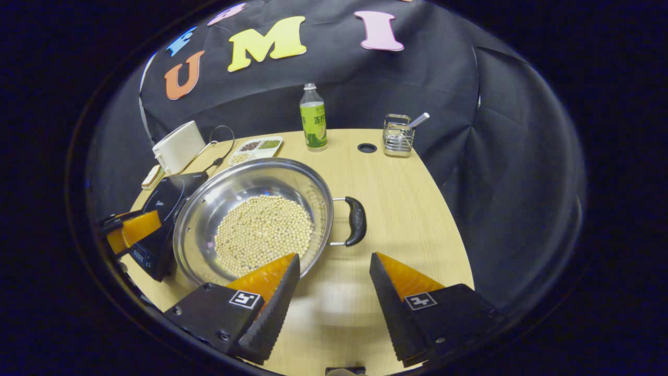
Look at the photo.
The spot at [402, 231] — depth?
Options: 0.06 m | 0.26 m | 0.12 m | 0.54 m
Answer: 0.26 m
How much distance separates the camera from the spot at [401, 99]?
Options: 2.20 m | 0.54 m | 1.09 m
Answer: 0.54 m
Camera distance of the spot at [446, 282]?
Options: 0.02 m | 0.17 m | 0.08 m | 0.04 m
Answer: 0.17 m
